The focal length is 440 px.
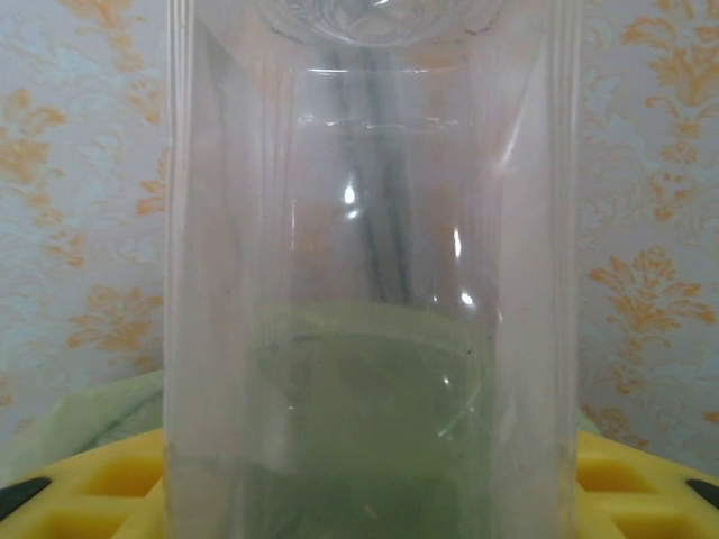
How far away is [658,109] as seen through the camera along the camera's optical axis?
182mm

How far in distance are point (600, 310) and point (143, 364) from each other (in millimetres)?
297

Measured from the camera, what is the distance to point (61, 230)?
0.244 m

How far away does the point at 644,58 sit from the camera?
17.8 centimetres

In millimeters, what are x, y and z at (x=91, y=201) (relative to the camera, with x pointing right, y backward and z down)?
(-155, -248, -37)

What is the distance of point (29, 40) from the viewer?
208 millimetres

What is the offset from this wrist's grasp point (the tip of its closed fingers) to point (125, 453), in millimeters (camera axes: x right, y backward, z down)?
(-38, 24, -5)

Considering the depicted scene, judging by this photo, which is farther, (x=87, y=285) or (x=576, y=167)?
(x=87, y=285)

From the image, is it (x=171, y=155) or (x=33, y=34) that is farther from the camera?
(x=171, y=155)

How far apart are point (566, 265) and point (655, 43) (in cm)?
11.9

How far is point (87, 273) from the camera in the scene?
0.259 metres

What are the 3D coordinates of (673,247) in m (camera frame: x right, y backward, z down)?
(0.144, -0.203, -0.009)

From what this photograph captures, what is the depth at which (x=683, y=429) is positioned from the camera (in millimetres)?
245

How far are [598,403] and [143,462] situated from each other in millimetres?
297

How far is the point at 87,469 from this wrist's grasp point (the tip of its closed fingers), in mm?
51

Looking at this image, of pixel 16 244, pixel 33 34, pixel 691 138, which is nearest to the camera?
pixel 691 138

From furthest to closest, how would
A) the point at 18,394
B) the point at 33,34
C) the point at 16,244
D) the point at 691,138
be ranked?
the point at 18,394 → the point at 16,244 → the point at 33,34 → the point at 691,138

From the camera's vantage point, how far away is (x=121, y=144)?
246 mm

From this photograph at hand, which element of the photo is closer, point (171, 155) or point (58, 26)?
point (58, 26)

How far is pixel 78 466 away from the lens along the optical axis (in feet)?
0.215

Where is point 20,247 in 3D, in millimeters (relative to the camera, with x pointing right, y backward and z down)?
(-186, -235, -10)

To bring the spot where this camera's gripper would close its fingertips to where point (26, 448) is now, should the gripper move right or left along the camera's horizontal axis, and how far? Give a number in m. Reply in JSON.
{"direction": "left", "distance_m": 0.150}

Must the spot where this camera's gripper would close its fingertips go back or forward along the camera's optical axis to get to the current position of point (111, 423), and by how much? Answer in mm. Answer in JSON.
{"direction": "forward", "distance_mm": 122}

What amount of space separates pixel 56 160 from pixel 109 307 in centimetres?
9.3

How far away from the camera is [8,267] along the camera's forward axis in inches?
9.27

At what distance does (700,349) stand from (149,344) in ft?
1.067

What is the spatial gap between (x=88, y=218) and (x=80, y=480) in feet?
0.750
